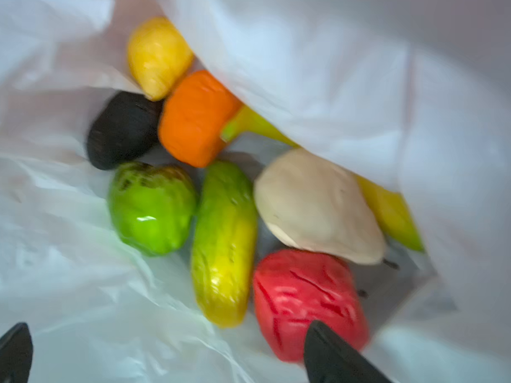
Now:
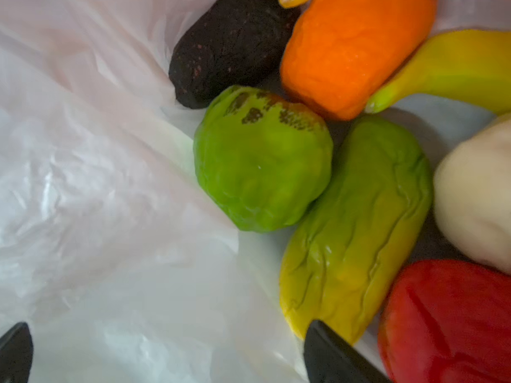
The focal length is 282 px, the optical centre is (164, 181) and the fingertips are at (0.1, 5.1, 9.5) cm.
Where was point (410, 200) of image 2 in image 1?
[239, 205]
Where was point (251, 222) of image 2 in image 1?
[149, 251]
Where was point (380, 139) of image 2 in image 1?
[217, 173]
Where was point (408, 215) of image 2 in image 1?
[241, 215]
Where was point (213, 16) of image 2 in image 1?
[106, 112]
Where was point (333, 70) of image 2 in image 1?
[184, 138]
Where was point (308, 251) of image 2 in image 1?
[196, 256]
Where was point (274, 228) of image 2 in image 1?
[167, 251]
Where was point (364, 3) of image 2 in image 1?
[196, 98]
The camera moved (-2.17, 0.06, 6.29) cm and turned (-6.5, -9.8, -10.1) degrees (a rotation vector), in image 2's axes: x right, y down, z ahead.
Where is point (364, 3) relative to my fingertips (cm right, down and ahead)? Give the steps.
In image 1: (196, 98)
Lens distortion: small
With the camera's turn undone = (196, 98) rotated by (6.5, 9.8, 10.1) degrees = (267, 70)
Shift in x = 267 - 364 = -97 px
Pixels from centre = 267 - 164 = 103 px
Depth = (focal length × move right - pixels from centre × move ahead) / shift = (282 × (-2.17) - 103 × 6.29) / (-97) = (-611.94 - 647.87) / (-97) = -1259.81 / (-97) = 13.0 cm
Right of the camera ≈ 9.3 cm
Down from the camera ≈ -7.6 cm
From the fingertips = (right, down, depth) - fingertips = (9.3, -7.6, 13.0) - (0.1, 5.1, 9.5) = (9.2, -12.7, 3.5) cm
Would the fingertips close on that exact spot? no
